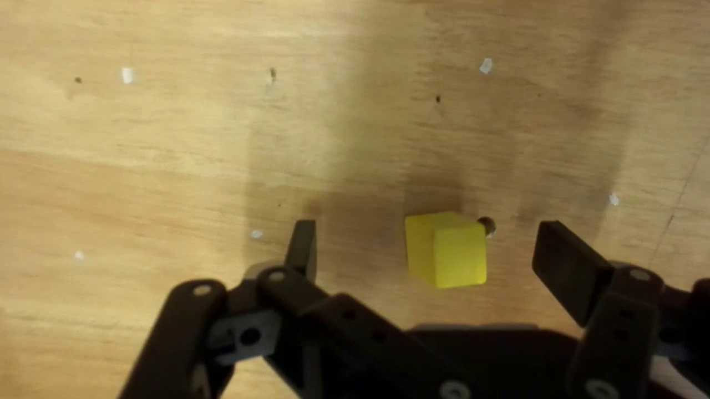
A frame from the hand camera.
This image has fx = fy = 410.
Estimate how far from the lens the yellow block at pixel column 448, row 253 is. 16.3 cm
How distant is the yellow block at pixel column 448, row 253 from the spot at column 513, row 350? 7.6 cm
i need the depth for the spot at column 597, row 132 16.7 cm
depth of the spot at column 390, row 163 17.3 cm
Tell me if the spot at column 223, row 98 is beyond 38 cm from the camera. no
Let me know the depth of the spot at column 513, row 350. 8.9 cm
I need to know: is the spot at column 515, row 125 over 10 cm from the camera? yes
